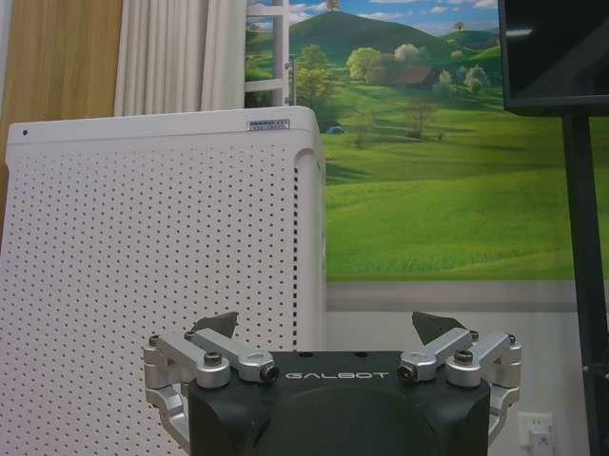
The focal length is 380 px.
Question: I want to know how far the meadow mural near (447,171) is from the camera. Measure in mm. No need to be exact. Don't use digits.
Answer: One thousand seventy millimetres.

Question: How far is the meadow mural near (447,171) to the surface at (99,356) (mm)? No need to be exact. Don't use digits.
Answer: Nine hundred fifty-four millimetres.

Question: The surface at (395,311): less than 500 millimetres from camera? Yes or no?
Answer: No.

Question: What is the depth value of the surface at (155,156) (mm)? No need to be exact. Don't use digits.
Answer: Six hundred twenty-eight millimetres.

Question: From this vantage point, how far off is the surface at (317,226) (mm)? No need to be exact. Don't use digits.
Answer: Six hundred fifty-six millimetres.

